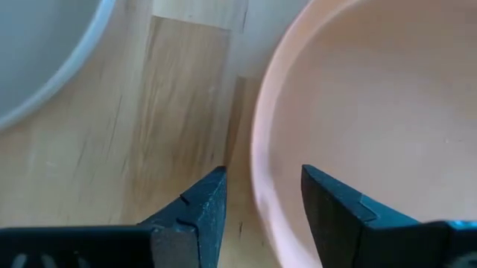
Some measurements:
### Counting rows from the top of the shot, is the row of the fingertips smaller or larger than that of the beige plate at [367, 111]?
The row number is larger for the fingertips.

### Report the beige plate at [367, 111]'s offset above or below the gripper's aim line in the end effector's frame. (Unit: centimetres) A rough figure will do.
It's 2 cm up.

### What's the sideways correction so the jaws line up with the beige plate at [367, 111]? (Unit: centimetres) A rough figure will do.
From here, 5 cm right.

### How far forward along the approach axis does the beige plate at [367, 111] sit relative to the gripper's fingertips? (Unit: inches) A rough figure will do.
1 in more.

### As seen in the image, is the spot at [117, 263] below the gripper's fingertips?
Yes.

